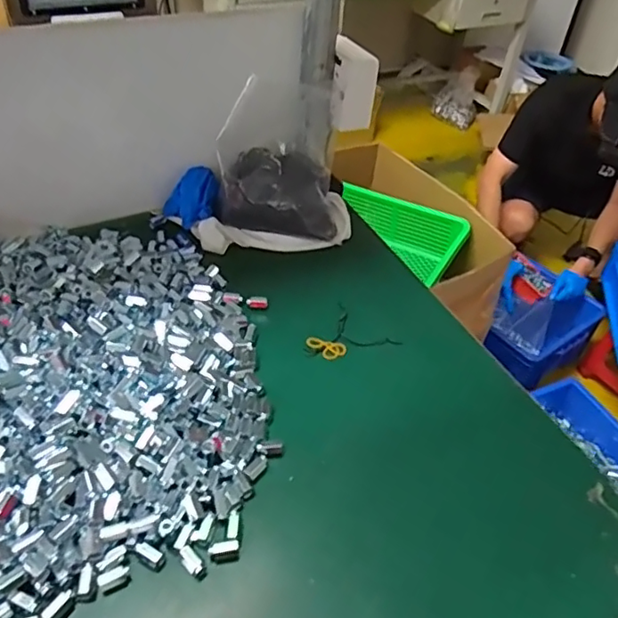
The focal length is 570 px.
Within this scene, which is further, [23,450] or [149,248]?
[149,248]

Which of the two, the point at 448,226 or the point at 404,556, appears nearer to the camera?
the point at 404,556

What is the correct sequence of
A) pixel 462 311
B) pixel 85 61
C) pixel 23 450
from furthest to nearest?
pixel 462 311 > pixel 85 61 > pixel 23 450

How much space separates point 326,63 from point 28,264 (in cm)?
39.7

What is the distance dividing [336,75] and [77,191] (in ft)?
1.09

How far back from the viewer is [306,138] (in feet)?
2.42

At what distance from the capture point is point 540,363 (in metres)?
1.50

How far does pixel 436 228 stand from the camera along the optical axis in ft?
4.40

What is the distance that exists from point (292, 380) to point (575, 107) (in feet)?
4.80

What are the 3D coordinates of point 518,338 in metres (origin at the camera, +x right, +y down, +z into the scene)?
(0.609, 0.087, 1.671)

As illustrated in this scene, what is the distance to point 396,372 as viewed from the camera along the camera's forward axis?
56.0cm

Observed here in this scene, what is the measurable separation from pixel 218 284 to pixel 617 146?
1.13 meters

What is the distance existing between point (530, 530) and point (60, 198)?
0.60m

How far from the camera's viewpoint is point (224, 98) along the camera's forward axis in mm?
675

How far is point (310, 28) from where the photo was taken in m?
0.64

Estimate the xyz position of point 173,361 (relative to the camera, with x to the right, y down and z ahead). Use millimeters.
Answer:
(-125, 48, 528)

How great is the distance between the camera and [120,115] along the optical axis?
0.62 metres

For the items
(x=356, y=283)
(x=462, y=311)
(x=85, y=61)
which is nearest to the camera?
(x=85, y=61)

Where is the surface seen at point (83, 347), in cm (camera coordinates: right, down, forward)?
(-19.9, 3.4, 50.6)

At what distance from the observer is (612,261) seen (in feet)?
5.22

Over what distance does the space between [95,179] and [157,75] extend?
0.467 ft

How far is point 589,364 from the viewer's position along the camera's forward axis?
1658mm

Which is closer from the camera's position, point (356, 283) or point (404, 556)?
point (404, 556)
